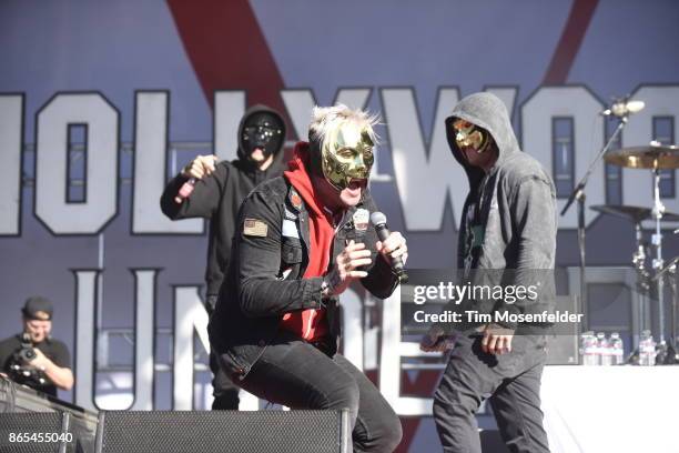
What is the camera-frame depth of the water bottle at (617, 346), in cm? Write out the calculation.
Edges: (615, 332), (619, 365)
True size across the line of sight: about 16.6 cm
Size in pixels = sqrt((619 - 615)^2 + (365 - 332)^2) = 33 px
Focal length: about 2020 px
Distance from the camera = focal length * true size / size in pixels = 2020 * 16.6 / 33 = 1016.1 cm
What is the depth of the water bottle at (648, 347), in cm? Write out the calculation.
Edges: (647, 329), (647, 365)
True size across the line of sight: about 18.3 cm
Size in pixels = 365 - 329 = 36 px
Distance from the camera = focal length * true size / size in pixels = 2020 * 18.3 / 36 = 1026.8 cm
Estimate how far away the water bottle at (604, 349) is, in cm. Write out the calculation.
Edges: (603, 332), (605, 365)
True size across the line of sight: about 16.5 cm
Size in pixels = sqrt((605 - 603)^2 + (365 - 332)^2) = 33 px
Distance from the camera = focal length * true size / size in pixels = 2020 * 16.5 / 33 = 1010.0 cm
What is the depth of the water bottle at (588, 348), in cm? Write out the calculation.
Edges: (588, 331), (590, 365)
True size across the line of sight: about 17.0 cm
Size in pixels = sqrt((590 - 588)^2 + (365 - 331)^2) = 34 px
Distance from the camera = focal length * true size / size in pixels = 2020 * 17.0 / 34 = 1010.0 cm
